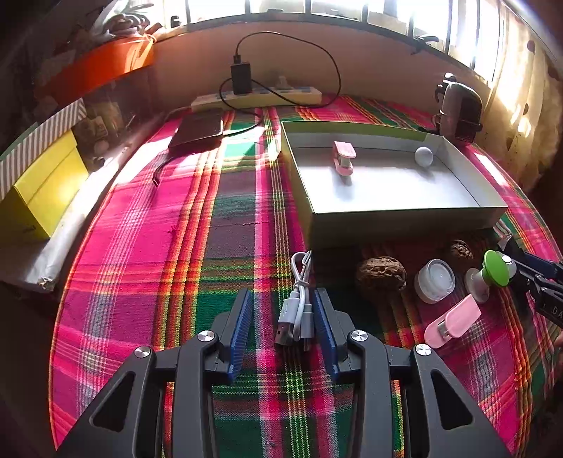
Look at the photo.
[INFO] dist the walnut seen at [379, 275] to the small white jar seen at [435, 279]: 1.8 inches
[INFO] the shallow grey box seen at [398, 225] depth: 5.3 inches
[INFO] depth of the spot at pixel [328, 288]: 5.2 inches
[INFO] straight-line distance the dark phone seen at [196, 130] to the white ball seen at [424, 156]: 12.1 inches
